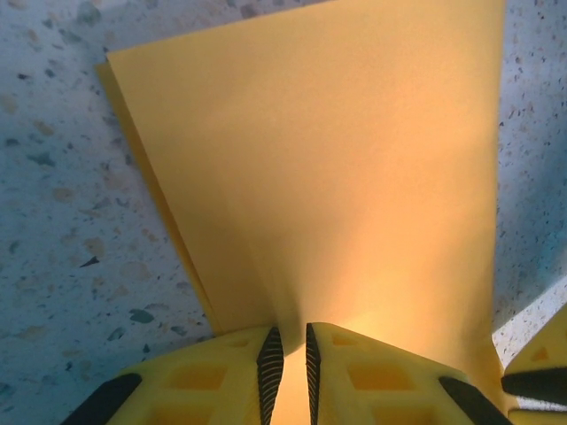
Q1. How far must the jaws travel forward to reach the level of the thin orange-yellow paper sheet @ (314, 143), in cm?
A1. 1.5

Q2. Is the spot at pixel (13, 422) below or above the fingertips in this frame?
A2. below

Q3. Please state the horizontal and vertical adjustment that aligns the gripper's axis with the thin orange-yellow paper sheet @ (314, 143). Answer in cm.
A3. 0.6 right and 4.9 up

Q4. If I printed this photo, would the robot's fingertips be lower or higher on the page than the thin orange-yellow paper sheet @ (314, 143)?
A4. lower

